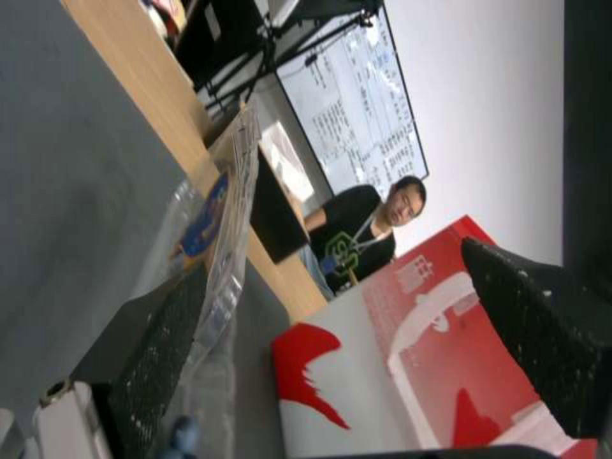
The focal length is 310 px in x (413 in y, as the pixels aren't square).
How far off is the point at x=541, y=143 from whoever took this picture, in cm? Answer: 295.6 cm.
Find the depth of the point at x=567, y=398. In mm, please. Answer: 73 mm.
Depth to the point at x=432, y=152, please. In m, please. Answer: 2.802 m.
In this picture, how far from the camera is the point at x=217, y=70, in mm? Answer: 2084 mm.
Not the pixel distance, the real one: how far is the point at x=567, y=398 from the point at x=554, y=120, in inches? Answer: 145.8 in.
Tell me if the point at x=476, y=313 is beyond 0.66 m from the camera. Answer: No.
